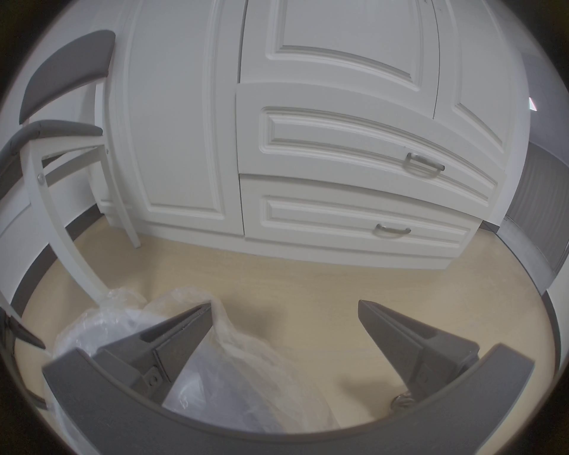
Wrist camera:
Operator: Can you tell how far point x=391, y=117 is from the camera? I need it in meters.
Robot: 0.209 m.
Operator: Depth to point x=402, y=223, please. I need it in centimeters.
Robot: 34.6 cm.
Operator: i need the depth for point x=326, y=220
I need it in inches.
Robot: 14.5 in.
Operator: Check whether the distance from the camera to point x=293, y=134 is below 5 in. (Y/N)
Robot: N.
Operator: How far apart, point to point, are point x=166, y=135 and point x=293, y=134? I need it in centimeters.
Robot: 30.5 cm.
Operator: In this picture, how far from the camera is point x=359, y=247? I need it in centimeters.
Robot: 40.8 cm.
